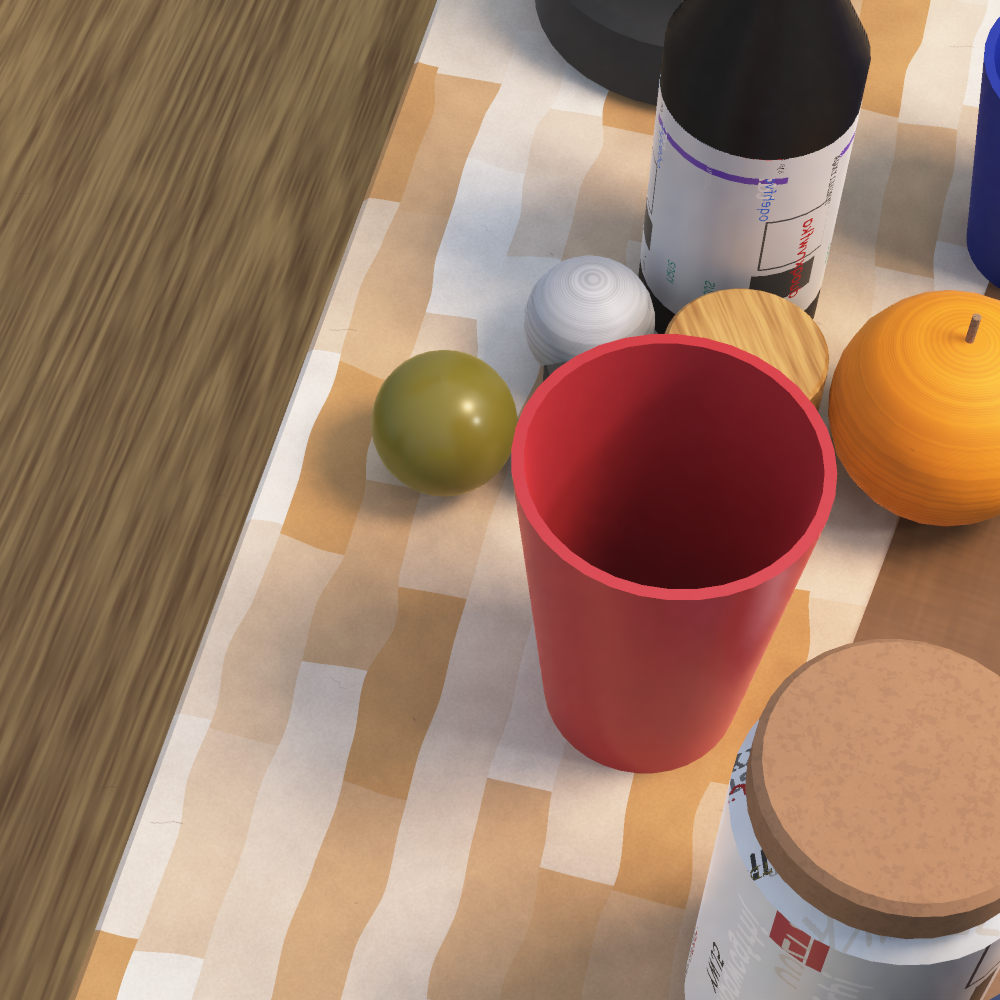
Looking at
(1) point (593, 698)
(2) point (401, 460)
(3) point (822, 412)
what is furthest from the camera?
(3) point (822, 412)

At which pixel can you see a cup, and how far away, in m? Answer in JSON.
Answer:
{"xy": [666, 511], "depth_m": 0.585}

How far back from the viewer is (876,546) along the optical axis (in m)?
0.635

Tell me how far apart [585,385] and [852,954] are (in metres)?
0.163

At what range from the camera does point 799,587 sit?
62.6 cm

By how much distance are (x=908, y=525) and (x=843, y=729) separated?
0.199 m

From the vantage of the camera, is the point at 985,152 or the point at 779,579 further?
the point at 985,152

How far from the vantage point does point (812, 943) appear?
44.7 centimetres

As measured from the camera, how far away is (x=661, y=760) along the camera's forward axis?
58.3 centimetres

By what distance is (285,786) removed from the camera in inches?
23.11

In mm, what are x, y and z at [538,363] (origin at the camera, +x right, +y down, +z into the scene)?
(12, -42, 671)

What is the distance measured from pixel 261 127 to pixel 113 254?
169 millimetres

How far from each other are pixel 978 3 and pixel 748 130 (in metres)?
0.218

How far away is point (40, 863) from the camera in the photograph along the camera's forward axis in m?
1.346

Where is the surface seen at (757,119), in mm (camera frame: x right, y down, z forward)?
(70, -103, 584)

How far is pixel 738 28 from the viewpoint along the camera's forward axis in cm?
57.5

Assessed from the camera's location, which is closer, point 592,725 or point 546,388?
point 546,388

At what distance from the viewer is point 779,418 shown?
1.760 feet
